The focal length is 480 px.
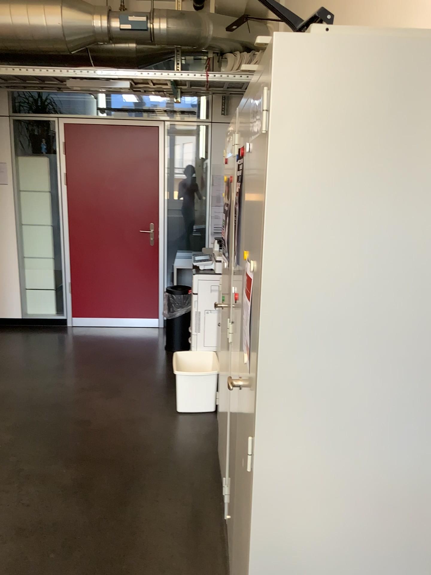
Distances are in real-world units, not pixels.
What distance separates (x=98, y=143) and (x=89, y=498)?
3.49 meters

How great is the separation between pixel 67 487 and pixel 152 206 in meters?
3.06

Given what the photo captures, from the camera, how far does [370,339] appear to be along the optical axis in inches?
42.8

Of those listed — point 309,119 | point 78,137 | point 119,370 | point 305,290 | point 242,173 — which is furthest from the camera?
point 78,137

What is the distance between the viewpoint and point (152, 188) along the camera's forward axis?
4.91 meters

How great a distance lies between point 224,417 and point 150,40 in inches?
115

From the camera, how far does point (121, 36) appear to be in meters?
3.56

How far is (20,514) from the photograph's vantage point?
230cm

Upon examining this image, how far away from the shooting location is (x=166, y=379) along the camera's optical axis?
3.89 metres

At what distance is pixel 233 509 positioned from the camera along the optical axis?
2172mm

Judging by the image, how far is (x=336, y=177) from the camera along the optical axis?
1.01 meters

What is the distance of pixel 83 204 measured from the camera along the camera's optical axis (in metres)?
4.90

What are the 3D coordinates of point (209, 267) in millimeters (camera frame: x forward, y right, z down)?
(3252, -40, -94)

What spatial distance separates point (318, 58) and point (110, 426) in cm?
273

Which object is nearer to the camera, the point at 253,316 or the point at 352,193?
the point at 352,193

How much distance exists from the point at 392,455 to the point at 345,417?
0.15 metres

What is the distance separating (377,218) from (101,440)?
2478mm

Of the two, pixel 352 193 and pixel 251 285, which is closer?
pixel 352 193

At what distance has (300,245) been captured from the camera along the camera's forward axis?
1039 millimetres

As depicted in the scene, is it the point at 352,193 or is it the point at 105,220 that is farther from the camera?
the point at 105,220

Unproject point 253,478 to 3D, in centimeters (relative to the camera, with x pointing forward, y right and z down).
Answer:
(116, 9, 48)

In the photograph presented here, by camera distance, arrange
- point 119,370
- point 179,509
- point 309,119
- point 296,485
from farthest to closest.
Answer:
point 119,370
point 179,509
point 296,485
point 309,119

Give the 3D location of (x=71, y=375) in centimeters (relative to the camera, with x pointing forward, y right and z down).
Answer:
(391, -117, 77)
